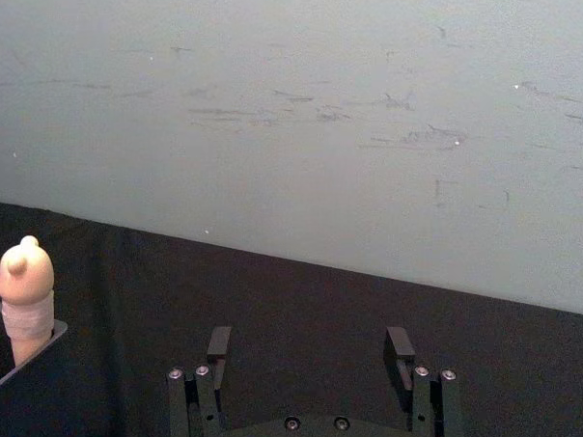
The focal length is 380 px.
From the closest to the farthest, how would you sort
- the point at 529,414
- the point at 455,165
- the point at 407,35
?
the point at 529,414 < the point at 407,35 < the point at 455,165

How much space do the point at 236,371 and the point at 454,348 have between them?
0.600 ft

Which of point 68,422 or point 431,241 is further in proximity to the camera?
point 431,241

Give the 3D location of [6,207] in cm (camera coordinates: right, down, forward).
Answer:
(-40.0, -1.5, 52.9)

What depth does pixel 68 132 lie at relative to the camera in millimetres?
467

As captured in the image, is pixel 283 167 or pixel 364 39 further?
pixel 283 167

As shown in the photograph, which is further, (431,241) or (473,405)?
(431,241)

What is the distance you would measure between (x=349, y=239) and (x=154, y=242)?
0.756ft

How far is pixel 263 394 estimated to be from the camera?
0.278 metres

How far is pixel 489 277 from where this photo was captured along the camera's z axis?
0.385 m

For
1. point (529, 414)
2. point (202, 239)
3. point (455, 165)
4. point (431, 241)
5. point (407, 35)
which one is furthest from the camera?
point (202, 239)

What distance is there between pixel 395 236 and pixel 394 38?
0.190 metres

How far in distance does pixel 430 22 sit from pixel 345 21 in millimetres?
71

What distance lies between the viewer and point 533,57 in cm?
29.9

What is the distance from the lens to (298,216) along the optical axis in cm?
42.0

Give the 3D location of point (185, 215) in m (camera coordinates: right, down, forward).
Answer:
(-0.129, -0.003, 0.466)

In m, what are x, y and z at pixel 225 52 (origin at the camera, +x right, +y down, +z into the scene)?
(-0.064, -0.162, 0.369)

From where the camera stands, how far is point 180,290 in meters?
0.378

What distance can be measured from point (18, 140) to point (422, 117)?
1.647ft

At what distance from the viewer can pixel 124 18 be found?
38.4cm

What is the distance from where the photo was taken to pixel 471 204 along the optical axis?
1.185 ft

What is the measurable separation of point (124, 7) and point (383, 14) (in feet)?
0.844

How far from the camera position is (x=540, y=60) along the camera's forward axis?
29.8 centimetres
